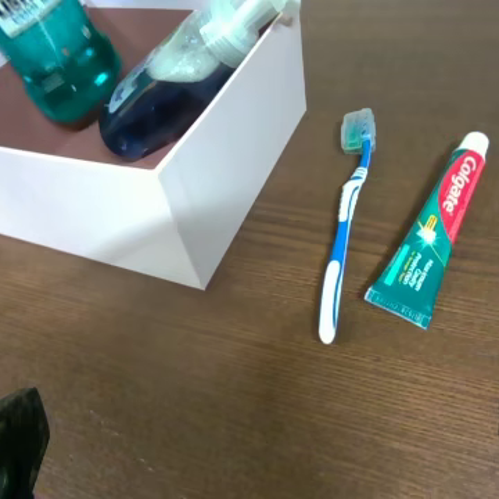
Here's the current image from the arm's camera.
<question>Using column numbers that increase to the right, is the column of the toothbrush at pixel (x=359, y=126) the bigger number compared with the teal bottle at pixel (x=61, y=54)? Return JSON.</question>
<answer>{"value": "yes"}</answer>
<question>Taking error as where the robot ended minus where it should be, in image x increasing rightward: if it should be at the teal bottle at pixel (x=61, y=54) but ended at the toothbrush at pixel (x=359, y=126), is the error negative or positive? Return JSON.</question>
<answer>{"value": "positive"}</answer>
